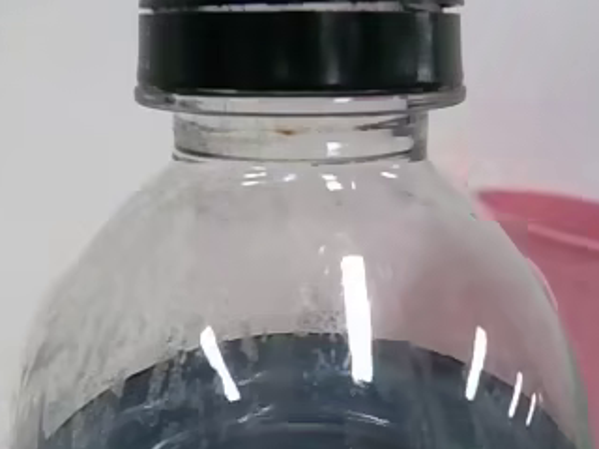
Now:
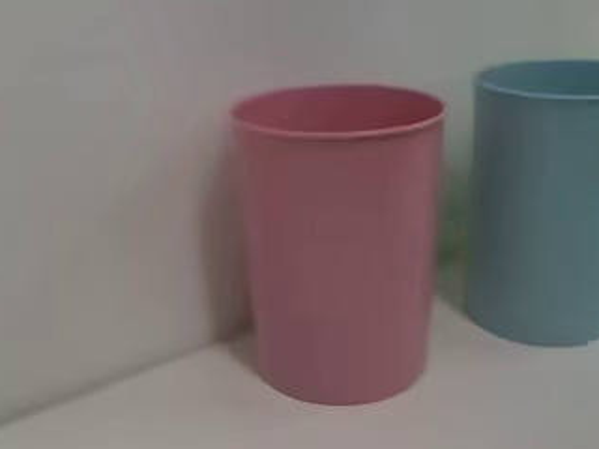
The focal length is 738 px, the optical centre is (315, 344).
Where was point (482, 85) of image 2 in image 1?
out of view
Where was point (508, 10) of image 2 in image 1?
out of view
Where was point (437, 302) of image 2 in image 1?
out of view
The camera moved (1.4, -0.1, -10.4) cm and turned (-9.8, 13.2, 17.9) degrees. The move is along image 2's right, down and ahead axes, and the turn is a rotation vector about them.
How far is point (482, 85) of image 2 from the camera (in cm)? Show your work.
In image 1: out of view, so can't triangulate
Estimated depth: about 59.9 cm
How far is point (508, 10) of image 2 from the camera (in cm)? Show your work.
In image 1: out of view, so can't triangulate
Estimated depth: about 69.9 cm
